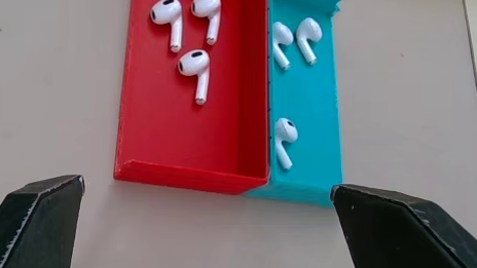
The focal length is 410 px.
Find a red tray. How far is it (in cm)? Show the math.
Position in the image: (179, 143)
Opposite edges: (126, 50), (266, 63)
Size in pixels = √((266 − 126)² + (63 − 50)²) = 141 px
True size ≈ 8.0 cm
Distance from the camera = focal length × true size ÷ size in pixels = 410 × 8.0 ÷ 141 = 23.3 cm
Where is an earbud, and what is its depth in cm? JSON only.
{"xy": [168, 11], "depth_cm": 23.5}
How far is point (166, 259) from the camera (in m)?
0.208
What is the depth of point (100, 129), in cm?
21.5
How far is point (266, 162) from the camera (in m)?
0.213
